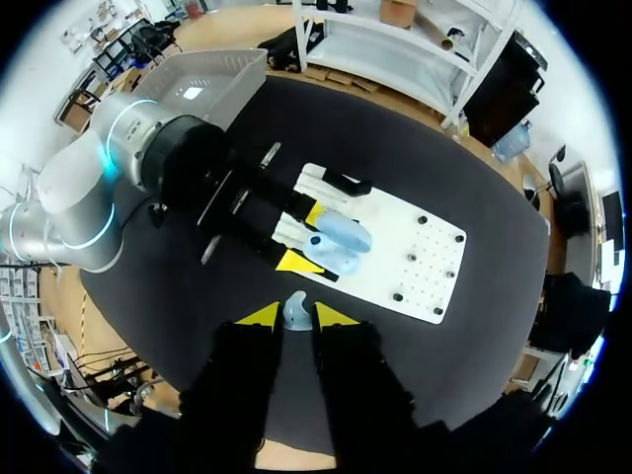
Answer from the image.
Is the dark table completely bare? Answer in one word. No
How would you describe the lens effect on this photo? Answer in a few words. Wide fisheye with dark corners
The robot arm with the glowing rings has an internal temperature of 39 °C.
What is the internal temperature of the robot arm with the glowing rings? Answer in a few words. 39 °C
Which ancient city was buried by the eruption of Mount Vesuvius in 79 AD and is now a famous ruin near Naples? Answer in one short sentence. The city was Pompeii.
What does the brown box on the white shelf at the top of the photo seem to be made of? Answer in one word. Cardboard
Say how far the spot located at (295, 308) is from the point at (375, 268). Approximately 8 in.
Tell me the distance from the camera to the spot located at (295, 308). Approximately 4 in.
